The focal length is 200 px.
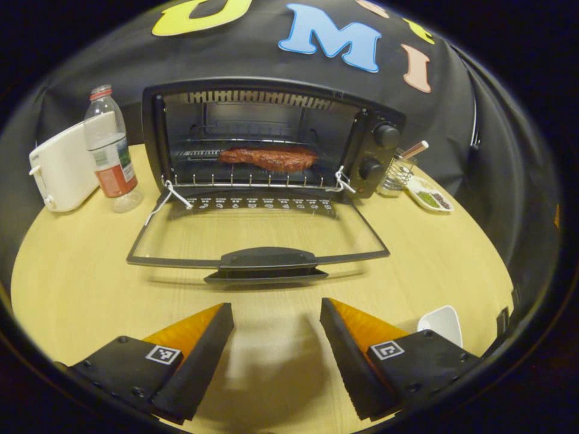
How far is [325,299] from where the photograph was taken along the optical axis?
0.478 feet

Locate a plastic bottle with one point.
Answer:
(111, 150)

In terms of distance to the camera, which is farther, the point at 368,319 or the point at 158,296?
the point at 158,296

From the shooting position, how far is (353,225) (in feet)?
0.964

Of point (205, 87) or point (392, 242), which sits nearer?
point (205, 87)

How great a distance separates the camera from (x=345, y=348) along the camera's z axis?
0.268 feet

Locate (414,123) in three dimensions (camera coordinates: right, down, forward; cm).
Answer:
(55.4, -45.4, 60.9)

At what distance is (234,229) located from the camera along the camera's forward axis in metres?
0.254

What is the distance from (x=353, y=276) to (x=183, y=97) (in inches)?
12.91

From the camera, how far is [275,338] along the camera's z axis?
15.3 cm

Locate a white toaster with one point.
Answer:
(61,166)

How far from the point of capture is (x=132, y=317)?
0.415ft

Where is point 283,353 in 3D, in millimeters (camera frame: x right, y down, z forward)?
(-2, 148, 141)

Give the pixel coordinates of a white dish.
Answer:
(441, 322)

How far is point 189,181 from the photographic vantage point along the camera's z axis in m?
0.262

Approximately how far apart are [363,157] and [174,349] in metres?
0.323

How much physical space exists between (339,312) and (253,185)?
22.4cm

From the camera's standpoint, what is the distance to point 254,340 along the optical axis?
0.485 ft

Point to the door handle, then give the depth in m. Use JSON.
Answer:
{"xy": [267, 259], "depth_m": 0.176}

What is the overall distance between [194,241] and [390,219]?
0.340 metres

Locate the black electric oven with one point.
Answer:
(269, 135)

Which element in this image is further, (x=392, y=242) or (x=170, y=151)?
(x=392, y=242)
